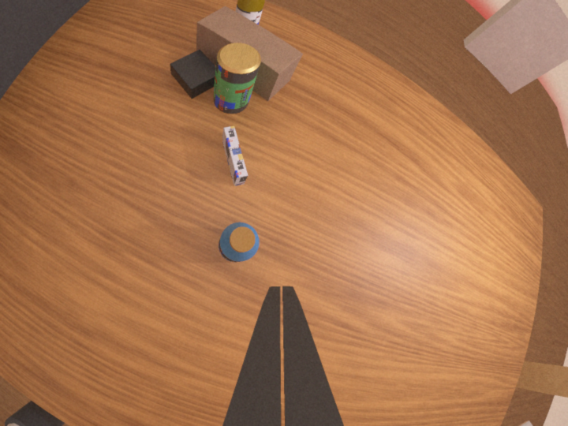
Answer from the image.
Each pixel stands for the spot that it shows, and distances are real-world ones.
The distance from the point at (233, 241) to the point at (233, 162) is 5.4 in.
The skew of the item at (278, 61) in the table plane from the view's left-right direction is 35°.
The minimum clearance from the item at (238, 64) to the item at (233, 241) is 8.1 in.
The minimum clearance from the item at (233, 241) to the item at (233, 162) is 2.8 in.
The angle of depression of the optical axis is 71°.
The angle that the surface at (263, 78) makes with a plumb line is 0°.
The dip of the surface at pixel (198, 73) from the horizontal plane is 0°.
